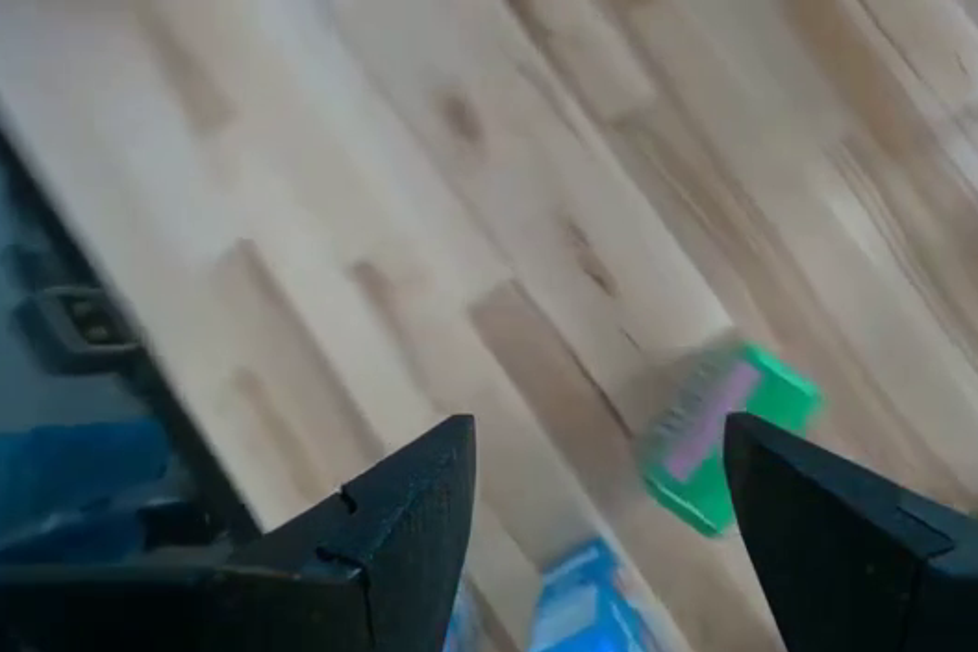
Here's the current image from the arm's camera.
### Given the fingertips' 0.06 m straight-line range, does the green box seen at (704, 486) lie in range?
No

### The blue box seen at (584, 602) doesn't move. Which direction in the frame, up or down, does the green box seen at (704, 486) have to travel to reach it?
Down

### gripper goes 0.06 m forward, fingertips short of the blue box seen at (584, 602)?
Yes

